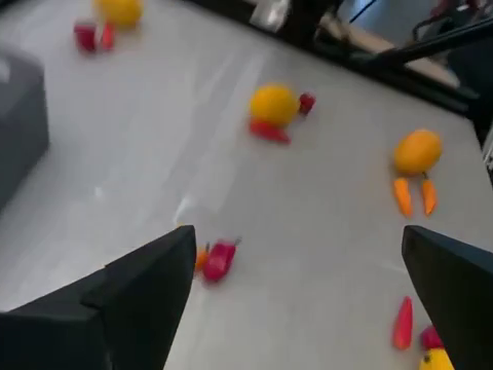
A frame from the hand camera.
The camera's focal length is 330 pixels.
The yellow-orange oval fruit at (418, 150) lies to the gripper's right.
Relative to the end effector, the red pepper at (403, 332) falls on the right.
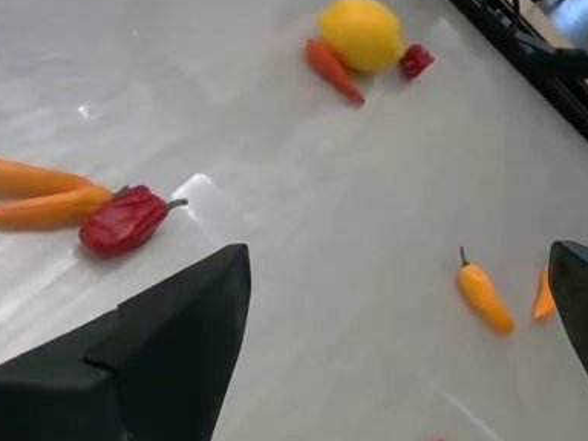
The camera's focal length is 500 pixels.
The small red pepper at (121, 225) lies to the gripper's left.
